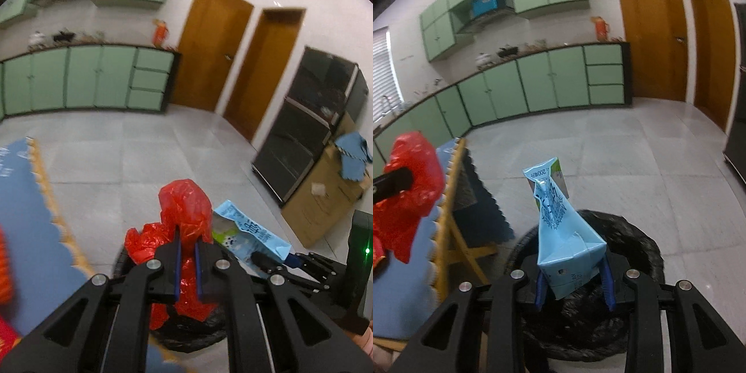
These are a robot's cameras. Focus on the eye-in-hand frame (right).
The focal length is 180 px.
depth reading for the crushed blue carton at column 566, row 238 ... 95 mm.
more distant: the point at column 566, row 169 or the black-lined bin at column 632, row 244 ... The point at column 566, row 169.
which nearer the point at column 709, row 285 or the point at column 480, row 243 ... The point at column 709, row 285.
the point at column 600, row 68 camera range ... 1499 mm.
range the black-lined bin at column 632, row 244 to the crushed blue carton at column 566, row 238 ... 323 mm.
